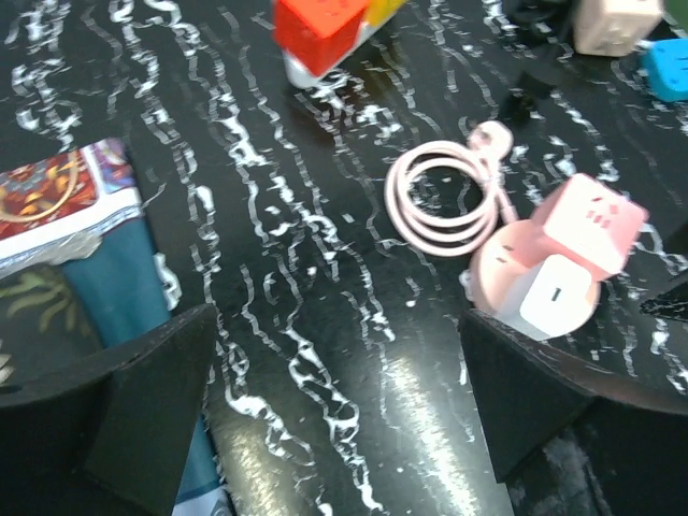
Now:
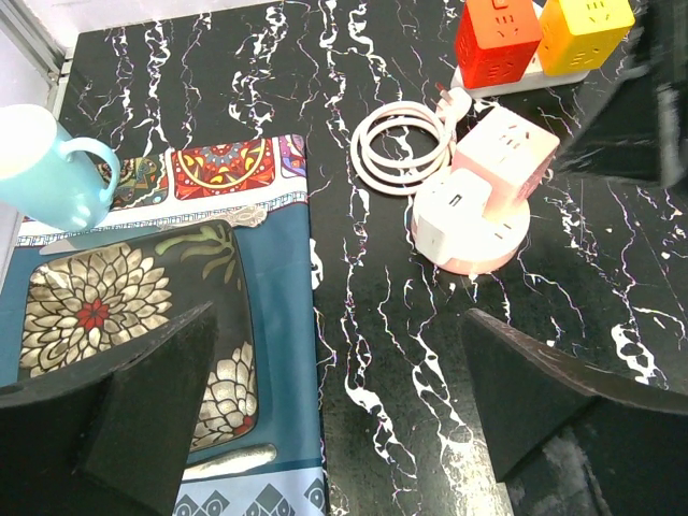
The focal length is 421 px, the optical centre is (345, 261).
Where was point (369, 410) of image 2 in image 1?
[256, 415]
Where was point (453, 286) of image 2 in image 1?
[312, 270]
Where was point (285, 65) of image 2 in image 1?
[78, 49]
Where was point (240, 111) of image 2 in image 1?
[35, 118]
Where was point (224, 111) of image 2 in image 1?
[12, 122]
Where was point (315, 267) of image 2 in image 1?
[168, 285]
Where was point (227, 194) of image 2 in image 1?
[45, 225]
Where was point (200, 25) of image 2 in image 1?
out of view
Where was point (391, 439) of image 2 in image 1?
[283, 436]
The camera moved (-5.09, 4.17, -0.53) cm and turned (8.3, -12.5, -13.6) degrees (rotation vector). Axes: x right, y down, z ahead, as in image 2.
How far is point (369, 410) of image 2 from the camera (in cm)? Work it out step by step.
Same point in image 1: (256, 415)
Lens distortion: small
With the camera's turn undone = (256, 415) rotated by (-8.3, 12.5, 13.6) degrees = (304, 466)
Parallax in x = 304 - 369 = -65 px
Pixels from centre = 304 - 345 = -41 px
Depth = (focal length * move right - pixels from centre * move ahead) / parallax = (421 * (-5.09) - (-41) * (-0.53)) / (-65) = (-2142.89 - 21.73) / (-65) = -2164.62 / (-65) = 33.3 cm
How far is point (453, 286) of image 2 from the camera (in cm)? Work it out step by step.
Same point in image 1: (312, 270)
Lens distortion: small
With the camera's turn undone = (312, 270) rotated by (-8.3, 12.5, 13.6) degrees = (395, 334)
Parallax in x = 395 - 453 = -58 px
Pixels from centre = 395 - 345 = 50 px
Depth = (focal length * move right - pixels from centre * move ahead) / parallax = (421 * (-5.09) - 50 * (-0.53)) / (-58) = (-2142.89 - (-26.5)) / (-58) = -2116.39 / (-58) = 36.5 cm
